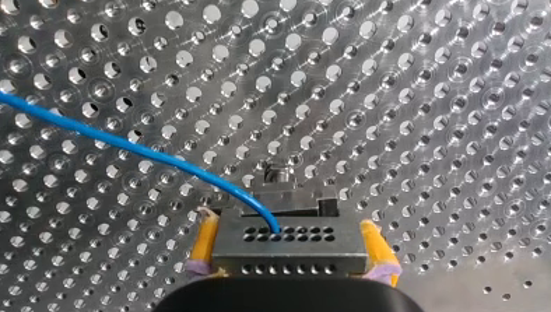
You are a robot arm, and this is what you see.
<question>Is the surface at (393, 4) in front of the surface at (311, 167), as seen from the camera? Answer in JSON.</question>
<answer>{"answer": true}</answer>
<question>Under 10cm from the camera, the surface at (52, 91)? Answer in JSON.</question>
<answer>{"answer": false}</answer>
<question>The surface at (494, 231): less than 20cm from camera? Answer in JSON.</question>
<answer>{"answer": false}</answer>
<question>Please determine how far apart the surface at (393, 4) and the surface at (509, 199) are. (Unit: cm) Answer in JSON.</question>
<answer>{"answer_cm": 15.1}</answer>
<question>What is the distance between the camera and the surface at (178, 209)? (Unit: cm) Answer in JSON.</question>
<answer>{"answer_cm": 27.5}</answer>
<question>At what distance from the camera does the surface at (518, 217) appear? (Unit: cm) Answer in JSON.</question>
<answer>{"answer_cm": 28.1}</answer>
